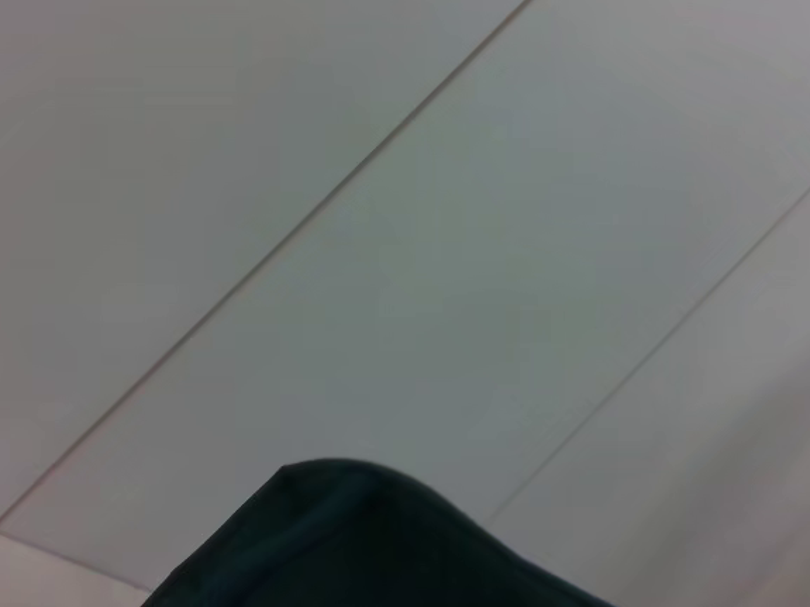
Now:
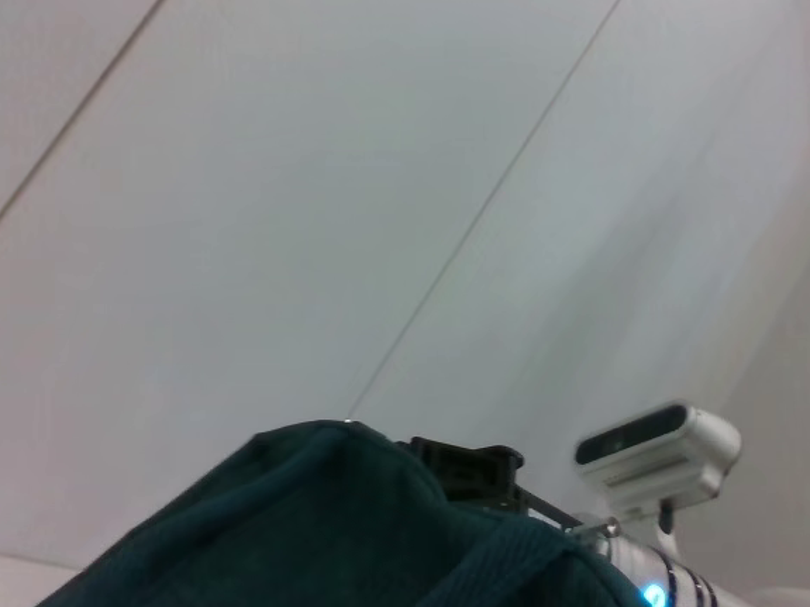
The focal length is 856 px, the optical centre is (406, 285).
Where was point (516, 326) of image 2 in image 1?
[677, 443]
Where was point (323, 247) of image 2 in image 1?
[508, 343]
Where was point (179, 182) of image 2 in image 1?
[392, 268]
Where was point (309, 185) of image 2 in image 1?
[510, 283]
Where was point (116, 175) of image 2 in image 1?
[338, 255]
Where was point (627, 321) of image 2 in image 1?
[791, 454]
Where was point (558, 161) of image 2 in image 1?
[760, 285]
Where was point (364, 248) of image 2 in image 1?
[547, 349]
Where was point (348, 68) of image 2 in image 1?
[576, 175]
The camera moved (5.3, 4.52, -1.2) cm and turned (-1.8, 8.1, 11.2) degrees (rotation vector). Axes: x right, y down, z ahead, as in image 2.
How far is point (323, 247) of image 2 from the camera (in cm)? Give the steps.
Same point in image 1: (508, 343)
Lens distortion: small
With the camera's turn undone = (508, 343) rotated by (1.8, -8.1, -11.2) degrees = (394, 307)
Disparity in x = 394 − 323 = 71 px
Pixels from centre = 394 − 406 = -12 px
Depth = (focal length × move right − pixels from centre × move ahead) ÷ disparity = (856 × 5.3 − (-12) × (-1.2)) ÷ 71 = (4536.8 − 14.4) ÷ 71 = 4522.4 ÷ 71 = 63.7 cm
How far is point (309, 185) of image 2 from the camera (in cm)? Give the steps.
Same point in image 1: (510, 283)
Lens distortion: small
With the camera's turn undone = (510, 283) rotated by (1.8, -8.1, -11.2) degrees = (384, 248)
Disparity in x = 384 − 309 = 75 px
Pixels from centre = 384 − 406 = -22 px
Depth = (focal length × move right − pixels from centre × move ahead) ÷ disparity = (856 × 5.3 − (-22) × (-1.2)) ÷ 75 = (4536.8 − 26.4) ÷ 75 = 4510.4 ÷ 75 = 60.1 cm
